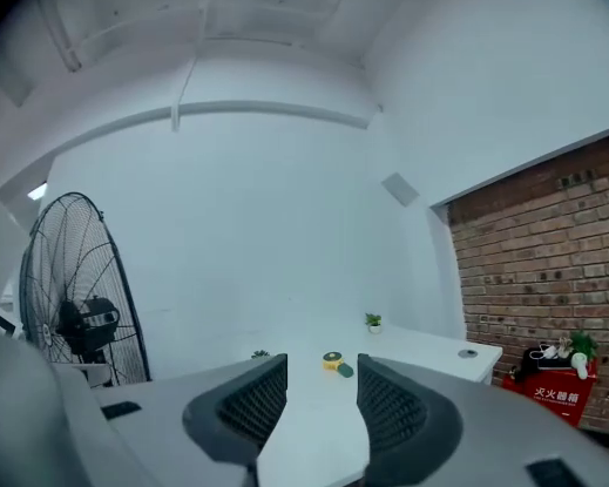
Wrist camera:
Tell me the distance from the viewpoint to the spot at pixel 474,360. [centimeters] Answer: About 30.3 centimeters
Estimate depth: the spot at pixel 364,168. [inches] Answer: About 41.1 inches
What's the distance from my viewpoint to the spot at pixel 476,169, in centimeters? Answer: About 61.5 centimeters
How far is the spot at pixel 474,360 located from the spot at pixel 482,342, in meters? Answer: About 0.685 meters
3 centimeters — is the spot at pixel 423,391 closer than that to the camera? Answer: Nope
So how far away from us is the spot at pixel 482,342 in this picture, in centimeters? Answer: About 63.3 centimeters
